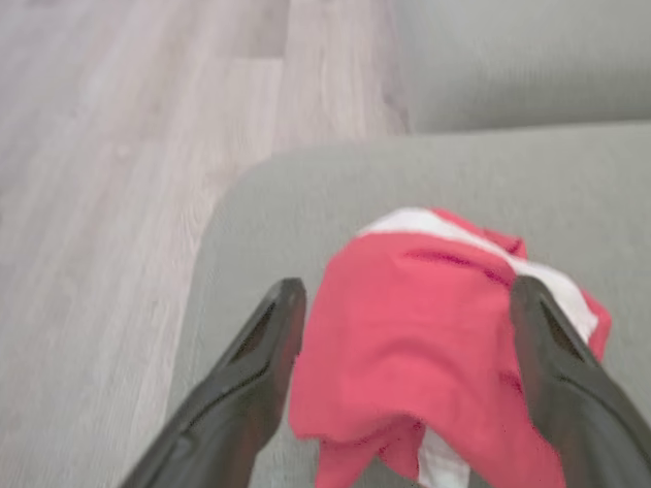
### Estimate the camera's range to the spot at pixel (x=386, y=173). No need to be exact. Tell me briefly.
Depth: 48 centimeters.

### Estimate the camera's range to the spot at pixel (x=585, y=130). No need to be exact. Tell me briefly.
Depth: 50 centimeters.

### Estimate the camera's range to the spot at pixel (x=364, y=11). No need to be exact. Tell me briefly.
Depth: 142 centimeters.

